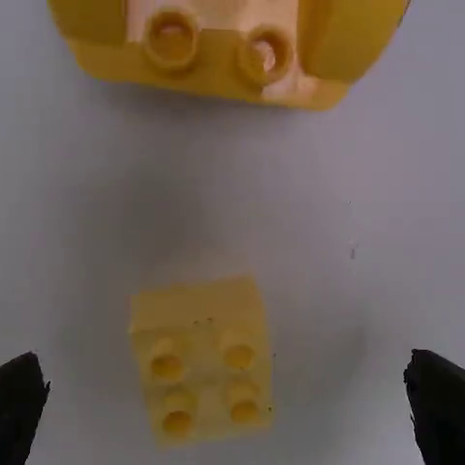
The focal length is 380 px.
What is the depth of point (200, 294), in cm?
9.8
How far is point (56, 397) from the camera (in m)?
0.112
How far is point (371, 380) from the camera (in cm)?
12.4
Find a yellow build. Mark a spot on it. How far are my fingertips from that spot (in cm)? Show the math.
Where the fingertips would meet: pixel (227, 373), depth ~ 9.5 cm
Yellow build: pixel (236, 63), depth ~ 7.0 cm
Ahead = object depth - fingertip depth = 7.0 - 9.5 = -2.5 cm
Right of the fingertips ~ 0.2 cm
Down from the fingertips ~ -6.6 cm
Distance = sqrt(ahead**2 + right**2 + down**2) = sqrt((-2.5)**2 + 0.2**2 + (-6.6)**2) = 7.1 cm
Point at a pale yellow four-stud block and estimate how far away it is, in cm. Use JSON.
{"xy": [203, 364], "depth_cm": 8.8}
